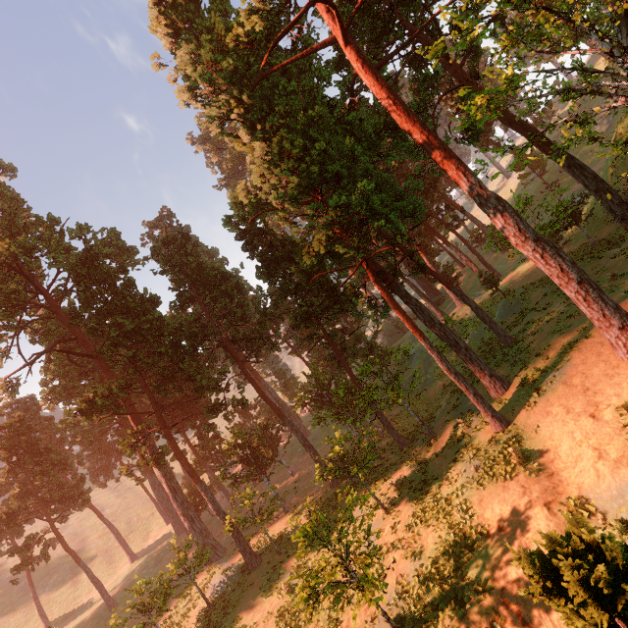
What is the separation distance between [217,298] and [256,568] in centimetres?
2205

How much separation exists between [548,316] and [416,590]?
61.2 feet

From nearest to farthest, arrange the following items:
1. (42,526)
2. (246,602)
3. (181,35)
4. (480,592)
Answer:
(480,592) → (246,602) → (181,35) → (42,526)

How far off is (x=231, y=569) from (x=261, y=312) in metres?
21.0

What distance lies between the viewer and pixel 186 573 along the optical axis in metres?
23.1

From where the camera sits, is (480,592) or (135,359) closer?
(480,592)

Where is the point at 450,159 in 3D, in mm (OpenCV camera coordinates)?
(6372, -7194, 14617)

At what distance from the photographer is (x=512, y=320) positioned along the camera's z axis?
1120 inches

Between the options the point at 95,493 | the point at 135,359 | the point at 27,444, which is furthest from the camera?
the point at 95,493

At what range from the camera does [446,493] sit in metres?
16.0

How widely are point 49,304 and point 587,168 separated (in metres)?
46.5

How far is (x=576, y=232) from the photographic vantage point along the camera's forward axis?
32906 mm

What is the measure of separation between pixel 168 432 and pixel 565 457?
2672cm

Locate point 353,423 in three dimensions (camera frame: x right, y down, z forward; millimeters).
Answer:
(3235, 8907, 25562)

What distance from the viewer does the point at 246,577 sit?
922 inches

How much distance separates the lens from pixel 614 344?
13.6 m

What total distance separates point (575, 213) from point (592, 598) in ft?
107

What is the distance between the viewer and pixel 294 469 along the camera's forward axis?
3928 centimetres

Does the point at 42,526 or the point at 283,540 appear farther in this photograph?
the point at 42,526

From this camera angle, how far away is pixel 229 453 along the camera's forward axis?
32.2m

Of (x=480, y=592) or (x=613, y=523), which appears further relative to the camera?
(x=480, y=592)

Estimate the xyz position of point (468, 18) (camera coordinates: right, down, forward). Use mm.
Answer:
(5972, -11431, 12133)

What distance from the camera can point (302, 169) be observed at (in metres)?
16.4
